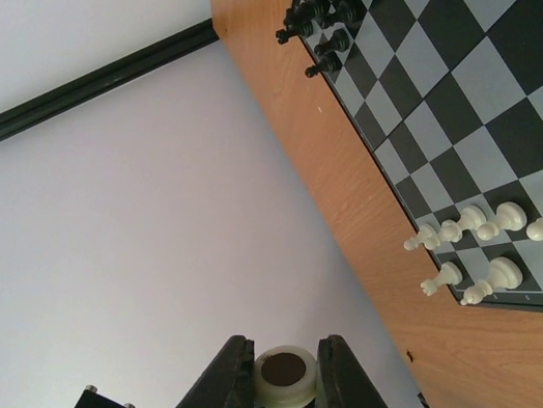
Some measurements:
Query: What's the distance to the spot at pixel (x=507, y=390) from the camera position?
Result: Its depth is about 34.8 centimeters.
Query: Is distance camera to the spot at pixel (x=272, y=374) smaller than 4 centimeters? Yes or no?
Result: no
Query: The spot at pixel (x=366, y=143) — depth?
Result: Its depth is about 33.4 centimeters.
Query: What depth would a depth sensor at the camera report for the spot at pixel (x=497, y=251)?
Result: Around 23.8 centimeters.
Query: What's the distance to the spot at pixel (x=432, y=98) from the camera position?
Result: 22.7 centimeters.
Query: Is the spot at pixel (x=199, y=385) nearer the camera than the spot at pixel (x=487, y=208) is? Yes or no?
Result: yes
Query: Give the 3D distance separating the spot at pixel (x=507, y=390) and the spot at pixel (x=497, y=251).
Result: The distance is about 19.1 centimeters.
